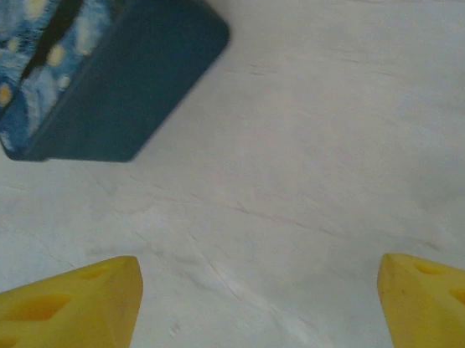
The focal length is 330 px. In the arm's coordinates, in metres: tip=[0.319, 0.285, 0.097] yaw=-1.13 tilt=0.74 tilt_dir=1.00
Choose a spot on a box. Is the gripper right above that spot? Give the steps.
Box: pixel (115, 89)
Where the gripper would land: (329, 238)
Offset right in the image ≈ -0.095 m
Offset up in the image ≈ 0.078 m
Image right, in the arm's axes = (cos(yaw), sin(yaw)) = (cos(-1.13), sin(-1.13)) = (0.427, -0.904)
Image up, in the arm's axes = (-sin(yaw), cos(yaw)) = (0.904, 0.427)
Move = offset right × image right + offset up × image up = -0.095 × (0.427, -0.904) + 0.078 × (0.904, 0.427) = (0.030, 0.119) m
New position = tip + move = (0.319, 0.285) + (0.030, 0.119) = (0.349, 0.404) m
Length of the move = √(0.030² + 0.119²) = 0.123 m
Lined up (within 0.02 m)? 0.123 ≥ 0.02, so no
